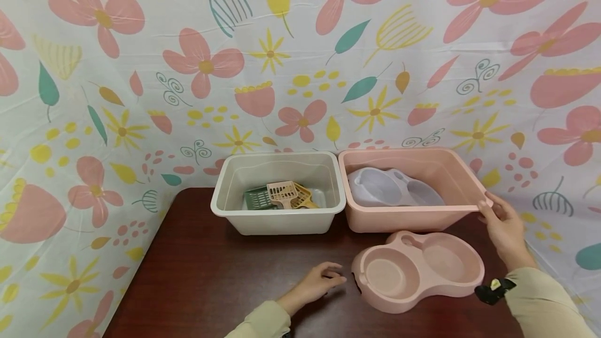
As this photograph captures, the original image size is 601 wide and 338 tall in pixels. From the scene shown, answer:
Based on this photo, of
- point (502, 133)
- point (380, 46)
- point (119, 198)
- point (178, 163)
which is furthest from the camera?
point (178, 163)

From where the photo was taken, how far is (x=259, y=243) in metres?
0.655

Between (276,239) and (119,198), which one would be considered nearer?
(119,198)

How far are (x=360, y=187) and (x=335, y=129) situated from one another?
0.178 m

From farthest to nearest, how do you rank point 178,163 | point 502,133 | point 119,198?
point 178,163 → point 502,133 → point 119,198

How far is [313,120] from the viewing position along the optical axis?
55.8 centimetres

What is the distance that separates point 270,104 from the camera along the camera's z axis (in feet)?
1.686

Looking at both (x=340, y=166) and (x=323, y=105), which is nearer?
(x=323, y=105)

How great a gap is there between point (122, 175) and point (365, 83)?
1.970 feet

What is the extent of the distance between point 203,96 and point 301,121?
9.29 inches

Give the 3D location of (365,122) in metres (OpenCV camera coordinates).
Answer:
(0.186, -0.132, 0.563)

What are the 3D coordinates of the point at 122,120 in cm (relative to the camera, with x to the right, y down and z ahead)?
(-40.8, -13.0, 53.7)

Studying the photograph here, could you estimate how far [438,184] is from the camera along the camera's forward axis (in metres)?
0.675

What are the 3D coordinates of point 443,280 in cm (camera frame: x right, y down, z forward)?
(34.5, 28.2, 50.8)

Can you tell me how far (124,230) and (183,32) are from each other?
0.491 metres

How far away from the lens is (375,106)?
521mm

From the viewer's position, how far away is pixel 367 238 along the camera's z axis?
0.629 m

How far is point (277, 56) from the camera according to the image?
1.379ft

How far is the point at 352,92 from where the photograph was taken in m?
0.488

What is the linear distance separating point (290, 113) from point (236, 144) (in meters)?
0.185

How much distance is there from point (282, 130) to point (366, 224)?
35.8 centimetres

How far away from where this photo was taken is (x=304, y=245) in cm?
63.7

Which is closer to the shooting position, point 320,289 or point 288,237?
point 320,289
